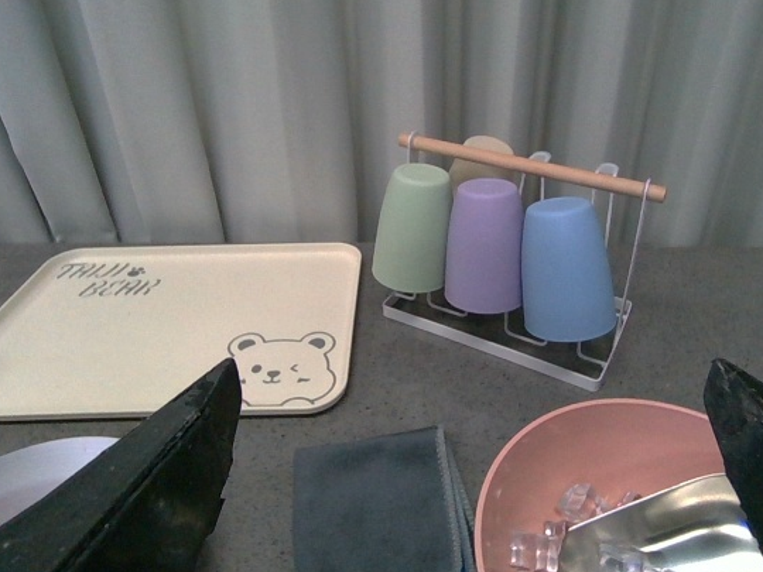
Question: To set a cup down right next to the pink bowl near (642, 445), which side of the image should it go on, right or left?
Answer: right

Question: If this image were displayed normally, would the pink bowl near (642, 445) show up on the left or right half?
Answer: right

